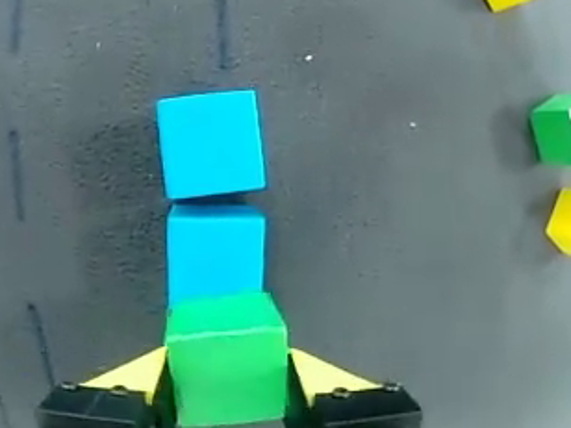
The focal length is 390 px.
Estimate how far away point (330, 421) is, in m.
0.067
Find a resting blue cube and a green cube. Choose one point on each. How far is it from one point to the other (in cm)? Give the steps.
Resting blue cube: at (208, 132), depth ~ 11.3 cm
Green cube: at (225, 341), depth ~ 9.1 cm
Offset in the image plane ~ 5.5 cm
Depth offset = 11.3 - 9.1 = 2.2 cm
Total distance = sqrt(offset in the image plane**2 + depth offset**2) = sqrt(5.5**2 + 2.2**2) = 5.9 cm
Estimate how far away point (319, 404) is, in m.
0.074
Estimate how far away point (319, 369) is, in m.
0.089
